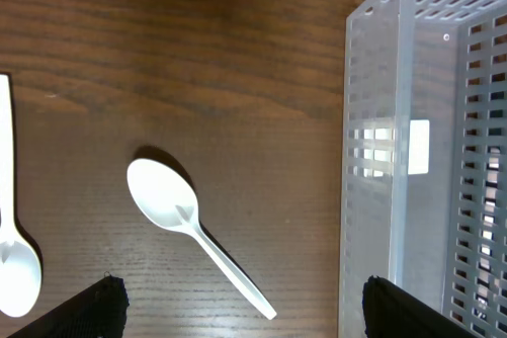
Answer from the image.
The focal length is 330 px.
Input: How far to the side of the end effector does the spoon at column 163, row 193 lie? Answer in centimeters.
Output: left: 5.6
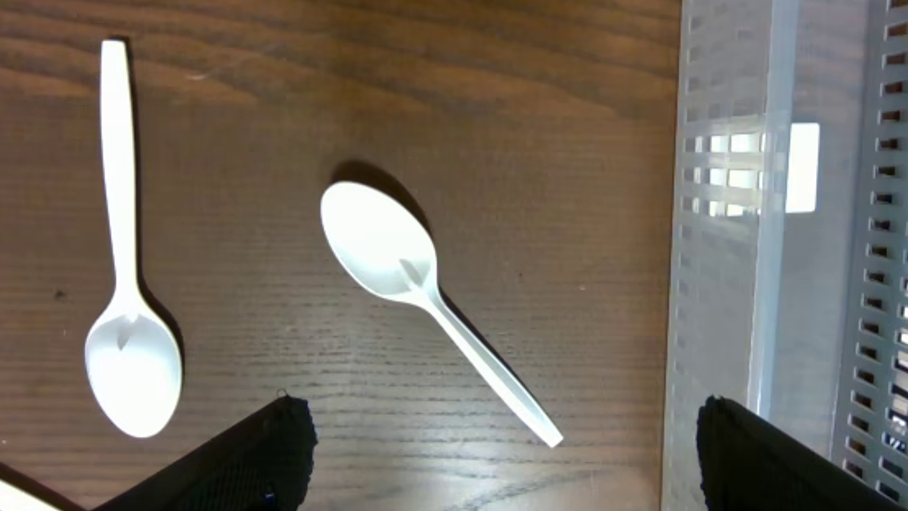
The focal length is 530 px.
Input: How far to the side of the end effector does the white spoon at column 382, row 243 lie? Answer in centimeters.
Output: left: 5.1
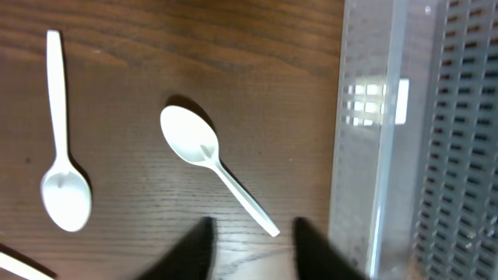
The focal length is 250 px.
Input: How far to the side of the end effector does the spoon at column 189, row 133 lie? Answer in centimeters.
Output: left: 5.4
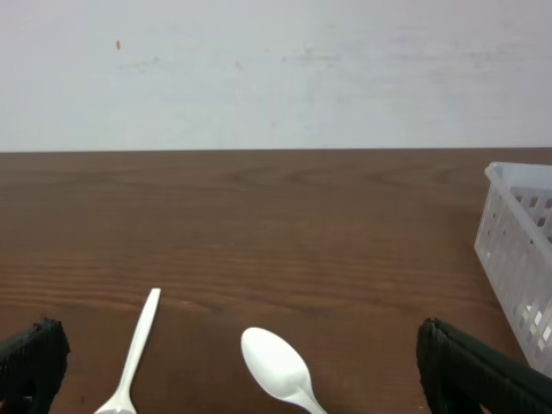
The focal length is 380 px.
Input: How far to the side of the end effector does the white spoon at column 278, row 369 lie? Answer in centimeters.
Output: right: 3.0
